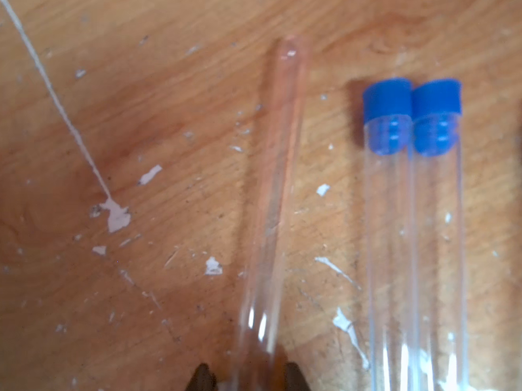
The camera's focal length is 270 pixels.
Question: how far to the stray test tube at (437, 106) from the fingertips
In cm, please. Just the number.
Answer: 10.9

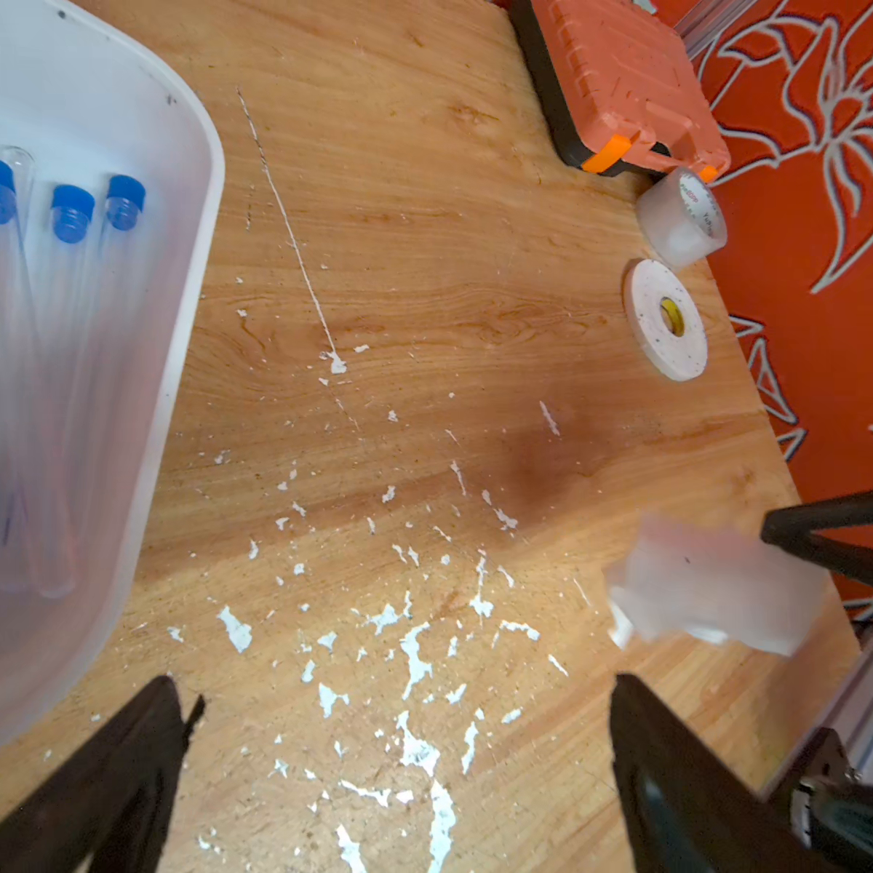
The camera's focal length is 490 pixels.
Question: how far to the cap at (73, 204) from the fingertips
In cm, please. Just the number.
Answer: 24.7

